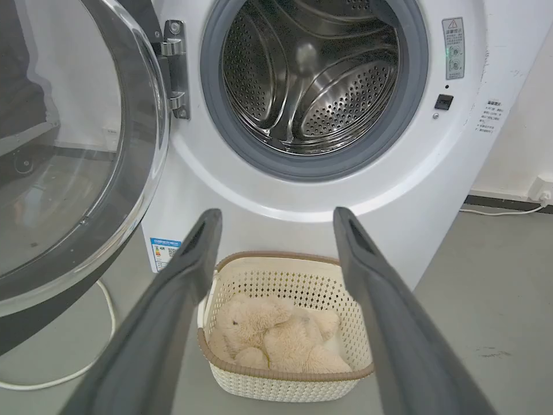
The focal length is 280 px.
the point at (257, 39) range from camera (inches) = 27
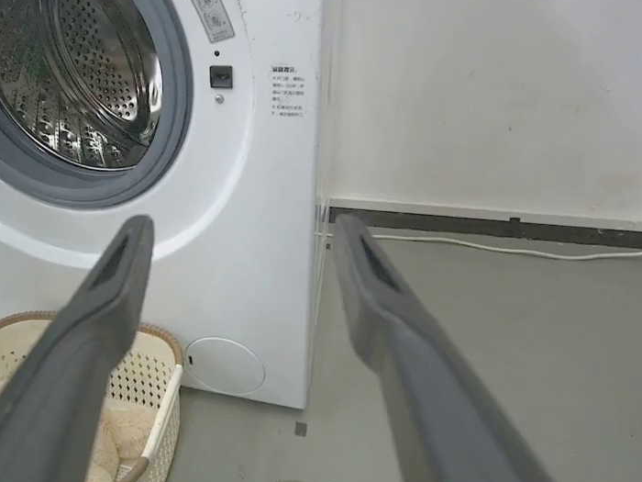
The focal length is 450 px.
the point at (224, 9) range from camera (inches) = 16
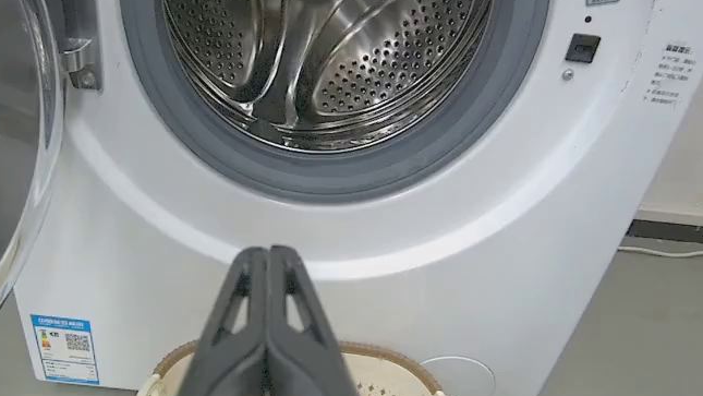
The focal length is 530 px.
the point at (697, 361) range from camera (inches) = 35
